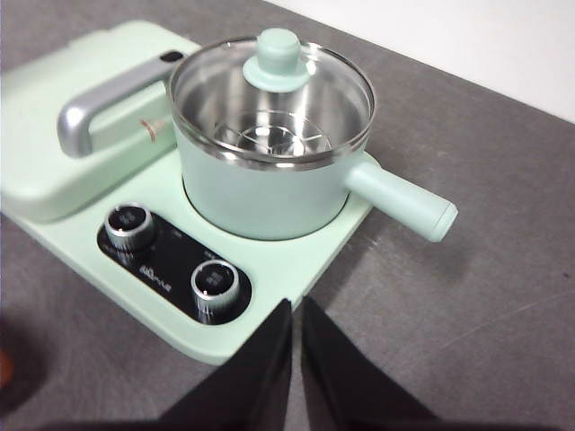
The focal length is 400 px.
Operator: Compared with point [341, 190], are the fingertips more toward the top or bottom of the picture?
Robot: bottom
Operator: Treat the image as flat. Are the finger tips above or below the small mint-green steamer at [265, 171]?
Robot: below
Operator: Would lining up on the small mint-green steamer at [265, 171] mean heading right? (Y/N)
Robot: N
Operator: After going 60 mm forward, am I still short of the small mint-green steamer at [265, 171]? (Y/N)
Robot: Y
